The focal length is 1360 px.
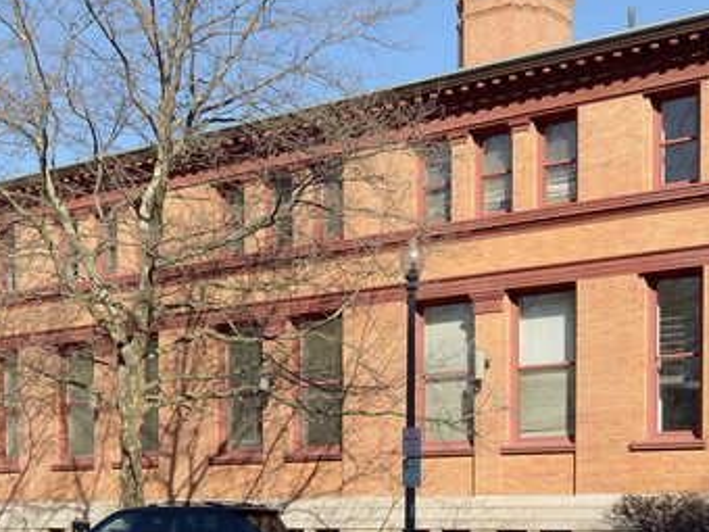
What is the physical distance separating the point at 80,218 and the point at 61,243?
1.53m

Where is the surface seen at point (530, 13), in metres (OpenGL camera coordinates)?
(4.33, 6.18, -33.17)

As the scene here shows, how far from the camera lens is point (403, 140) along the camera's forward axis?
2769 cm

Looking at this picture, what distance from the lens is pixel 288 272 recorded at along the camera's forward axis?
1197 inches

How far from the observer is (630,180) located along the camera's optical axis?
27683 mm

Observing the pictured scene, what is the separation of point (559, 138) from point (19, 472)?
1888 cm

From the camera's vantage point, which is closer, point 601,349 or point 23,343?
point 601,349

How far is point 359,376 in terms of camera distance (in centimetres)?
3082

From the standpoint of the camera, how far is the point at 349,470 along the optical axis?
103 ft

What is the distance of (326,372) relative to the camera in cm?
3218

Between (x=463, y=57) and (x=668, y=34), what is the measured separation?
8.12 metres

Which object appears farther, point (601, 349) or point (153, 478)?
point (153, 478)

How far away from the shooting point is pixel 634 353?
2695 centimetres

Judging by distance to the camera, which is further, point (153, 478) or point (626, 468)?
point (153, 478)

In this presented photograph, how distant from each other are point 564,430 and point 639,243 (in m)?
4.24

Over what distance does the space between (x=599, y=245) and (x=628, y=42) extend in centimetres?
416

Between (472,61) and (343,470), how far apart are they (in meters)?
10.5

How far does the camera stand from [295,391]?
32.4 m

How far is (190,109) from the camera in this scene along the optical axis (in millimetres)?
26324

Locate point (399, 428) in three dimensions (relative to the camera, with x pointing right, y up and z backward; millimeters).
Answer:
(1021, -3656, -30527)

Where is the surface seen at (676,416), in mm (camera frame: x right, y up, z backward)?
(6410, -2987, -26616)
